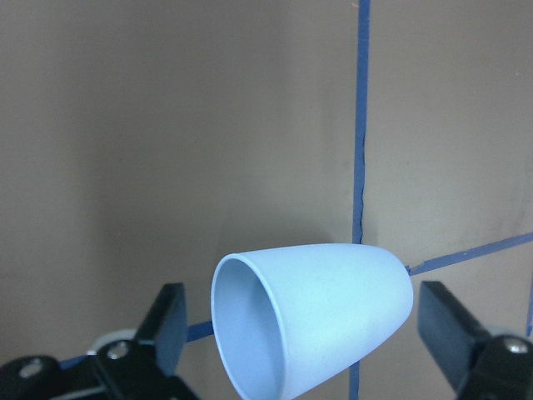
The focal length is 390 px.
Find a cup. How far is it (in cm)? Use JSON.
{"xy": [301, 312], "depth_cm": 17.7}
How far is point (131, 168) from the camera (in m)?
0.21
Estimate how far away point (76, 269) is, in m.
0.20
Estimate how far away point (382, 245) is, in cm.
29.9
